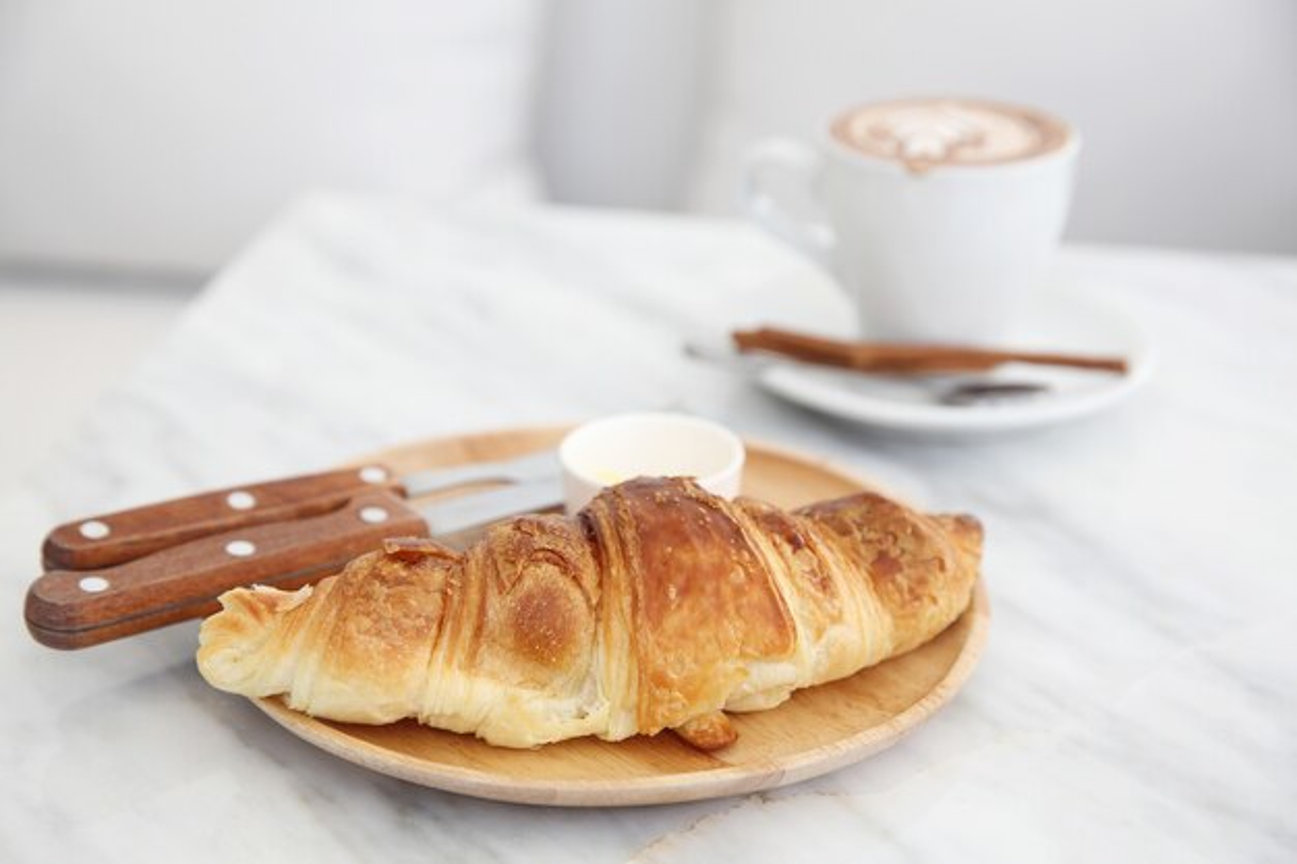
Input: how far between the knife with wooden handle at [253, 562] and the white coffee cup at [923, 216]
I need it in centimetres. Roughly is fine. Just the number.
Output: 27
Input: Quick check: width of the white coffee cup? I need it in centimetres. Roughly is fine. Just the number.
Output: 10
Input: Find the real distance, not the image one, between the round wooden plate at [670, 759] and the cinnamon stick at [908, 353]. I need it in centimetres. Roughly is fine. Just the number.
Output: 24
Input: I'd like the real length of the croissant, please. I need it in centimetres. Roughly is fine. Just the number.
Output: 19
